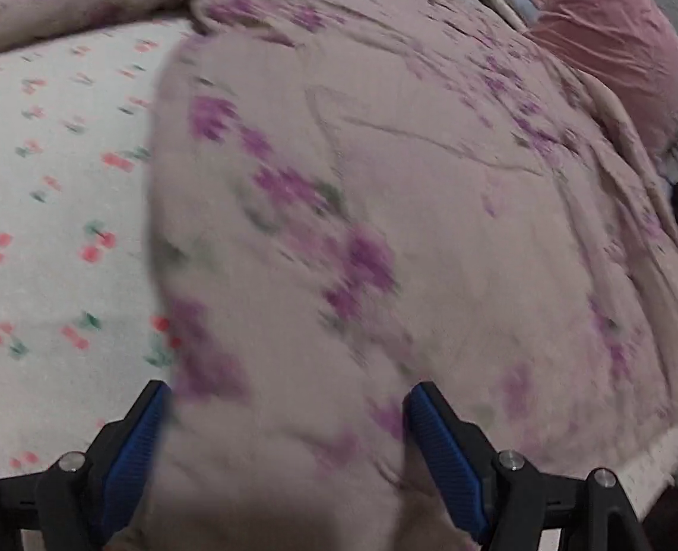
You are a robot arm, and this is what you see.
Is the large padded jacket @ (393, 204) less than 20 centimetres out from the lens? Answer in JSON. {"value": true}
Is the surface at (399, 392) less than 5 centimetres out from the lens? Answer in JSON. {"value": false}
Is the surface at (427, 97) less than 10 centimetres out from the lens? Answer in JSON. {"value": false}
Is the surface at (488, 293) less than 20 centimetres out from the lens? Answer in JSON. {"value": true}
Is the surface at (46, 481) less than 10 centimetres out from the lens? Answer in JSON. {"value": true}
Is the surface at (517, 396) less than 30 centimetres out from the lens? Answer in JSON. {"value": true}
